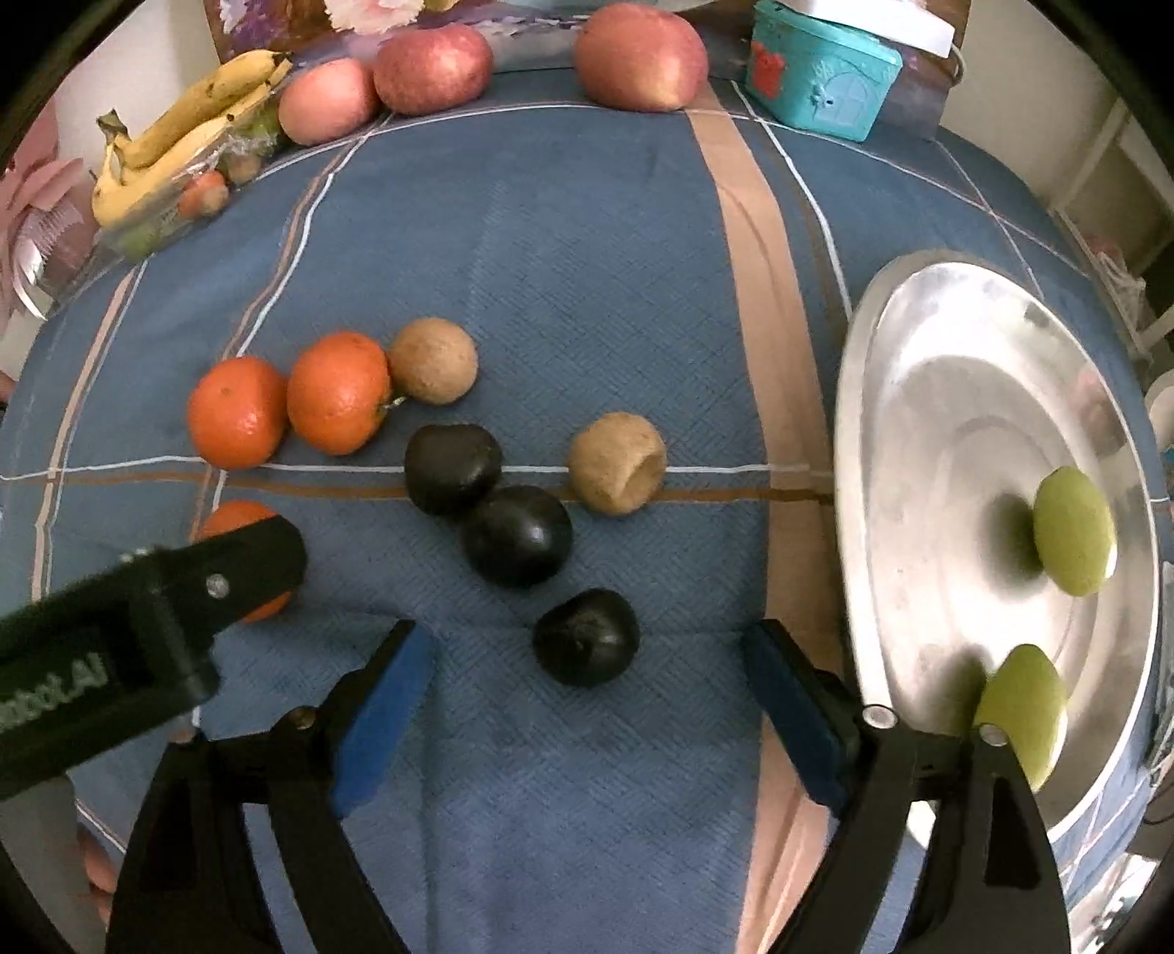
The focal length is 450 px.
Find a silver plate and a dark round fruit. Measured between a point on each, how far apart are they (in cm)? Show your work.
Silver plate: pixel (935, 610), depth: about 10.8 cm
Dark round fruit: pixel (515, 538), depth: about 9.9 cm
Gap in the image plane: about 12.9 cm
Depth gap = 10.8 - 9.9 = 0.9 cm
Distance = sqrt(gap in the image plane^2 + depth gap^2) = sqrt(12.9^2 + 0.9^2) = 12.9 cm
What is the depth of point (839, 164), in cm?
15.9
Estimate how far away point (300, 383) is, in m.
0.101
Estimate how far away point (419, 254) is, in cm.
14.3
